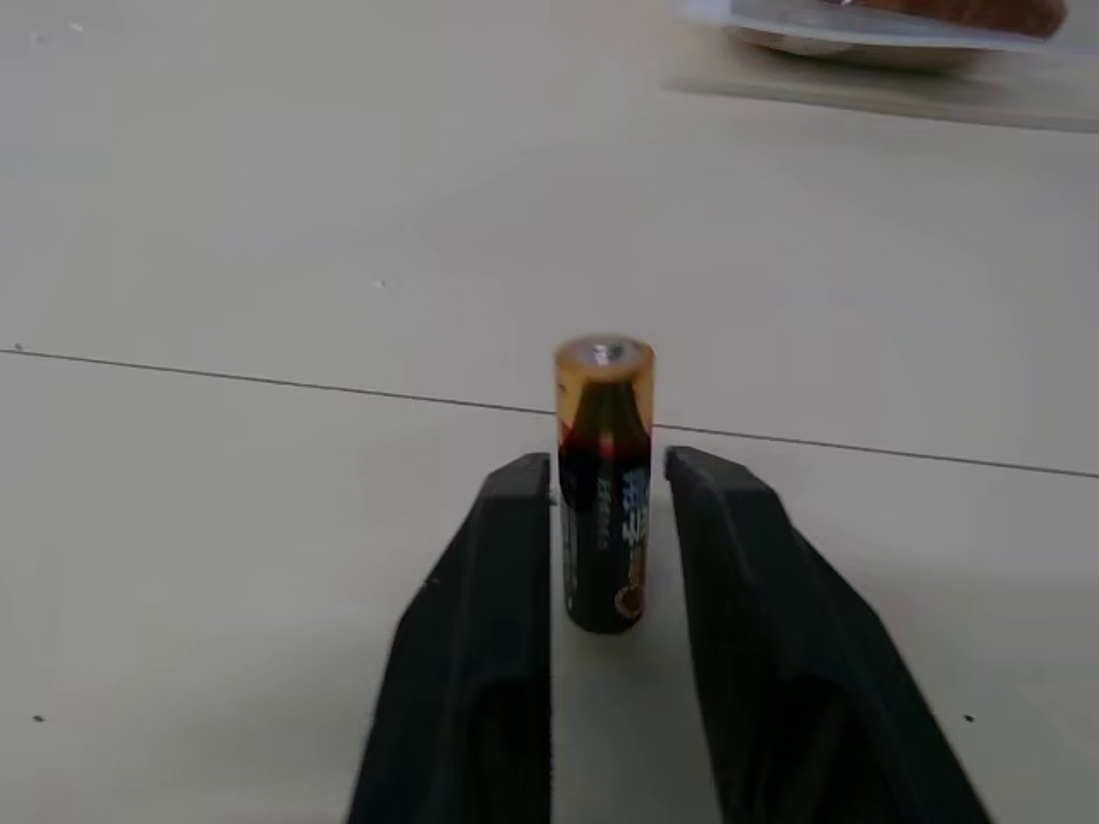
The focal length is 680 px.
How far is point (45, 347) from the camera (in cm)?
15.8
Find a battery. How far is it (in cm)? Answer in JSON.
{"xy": [603, 388], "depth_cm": 8.4}
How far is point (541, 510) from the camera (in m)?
0.077
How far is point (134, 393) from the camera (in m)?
0.151
